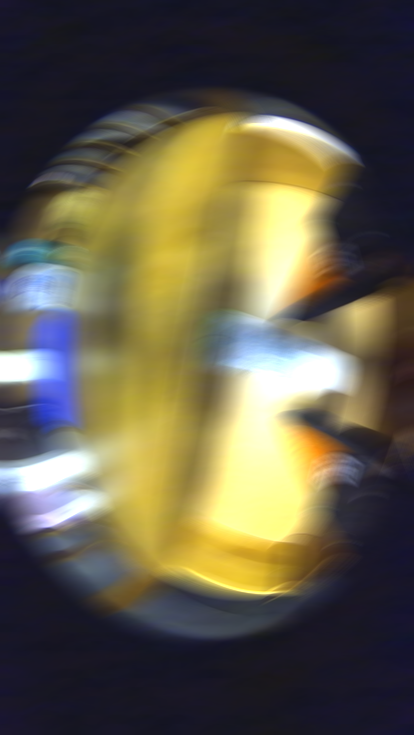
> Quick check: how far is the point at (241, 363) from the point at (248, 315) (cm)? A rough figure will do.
5 cm
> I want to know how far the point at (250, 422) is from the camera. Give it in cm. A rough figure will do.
18 cm
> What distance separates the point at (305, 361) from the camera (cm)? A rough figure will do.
13 cm
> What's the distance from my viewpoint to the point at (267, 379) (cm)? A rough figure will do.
17 cm
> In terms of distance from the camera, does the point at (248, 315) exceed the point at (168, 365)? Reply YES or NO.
YES
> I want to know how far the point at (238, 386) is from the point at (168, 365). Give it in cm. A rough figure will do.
11 cm
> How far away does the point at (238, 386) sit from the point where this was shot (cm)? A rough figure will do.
18 cm
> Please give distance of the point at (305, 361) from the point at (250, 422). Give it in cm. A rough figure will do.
8 cm
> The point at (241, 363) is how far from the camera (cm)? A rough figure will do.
16 cm
